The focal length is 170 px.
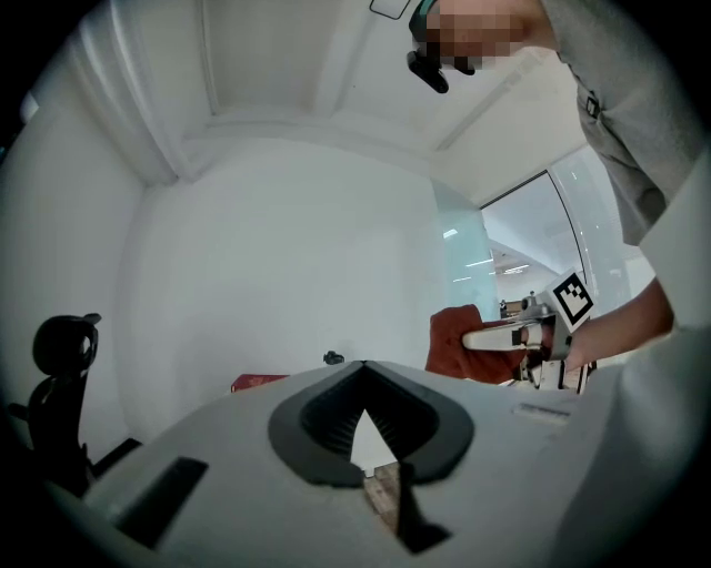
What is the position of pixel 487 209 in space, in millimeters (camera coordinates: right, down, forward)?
(1521, -875, 1598)

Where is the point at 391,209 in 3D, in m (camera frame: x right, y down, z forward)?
(0.256, -0.570, 1.214)

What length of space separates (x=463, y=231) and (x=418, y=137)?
1.353 metres

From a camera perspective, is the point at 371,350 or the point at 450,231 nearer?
the point at 371,350

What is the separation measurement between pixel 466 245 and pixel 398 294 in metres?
0.936

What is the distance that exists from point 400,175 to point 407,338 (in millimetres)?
1358

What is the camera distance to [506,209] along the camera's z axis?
1524 millimetres

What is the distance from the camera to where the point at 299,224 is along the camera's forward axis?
38.47 inches

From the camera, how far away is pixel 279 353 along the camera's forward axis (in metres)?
0.835

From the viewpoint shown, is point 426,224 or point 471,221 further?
point 471,221

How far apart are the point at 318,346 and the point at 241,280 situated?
1.887ft

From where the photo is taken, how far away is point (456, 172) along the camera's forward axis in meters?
1.712

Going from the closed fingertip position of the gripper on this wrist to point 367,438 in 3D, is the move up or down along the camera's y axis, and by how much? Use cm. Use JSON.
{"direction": "down", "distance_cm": 69.7}

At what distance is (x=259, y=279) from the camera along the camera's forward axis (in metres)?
0.860

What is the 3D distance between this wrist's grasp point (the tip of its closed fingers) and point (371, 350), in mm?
966

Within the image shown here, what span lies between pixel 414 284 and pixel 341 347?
2.189ft

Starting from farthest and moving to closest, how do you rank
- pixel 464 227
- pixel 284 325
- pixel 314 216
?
pixel 464 227
pixel 314 216
pixel 284 325

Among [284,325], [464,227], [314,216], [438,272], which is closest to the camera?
[284,325]

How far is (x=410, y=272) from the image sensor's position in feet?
3.860

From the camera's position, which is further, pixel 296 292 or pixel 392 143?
pixel 392 143

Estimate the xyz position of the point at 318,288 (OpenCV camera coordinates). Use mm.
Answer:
(-233, 36, 958)

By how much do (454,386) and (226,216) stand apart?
1.241 metres

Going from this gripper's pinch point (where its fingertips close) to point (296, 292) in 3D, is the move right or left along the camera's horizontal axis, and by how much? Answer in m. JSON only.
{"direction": "left", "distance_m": 0.361}

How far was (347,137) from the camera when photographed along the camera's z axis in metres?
1.346

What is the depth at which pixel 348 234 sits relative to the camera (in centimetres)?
106.8

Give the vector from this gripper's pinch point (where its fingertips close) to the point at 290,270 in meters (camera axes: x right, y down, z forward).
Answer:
(-0.398, -0.127, 0.813)

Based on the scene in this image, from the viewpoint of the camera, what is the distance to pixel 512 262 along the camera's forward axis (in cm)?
271.4
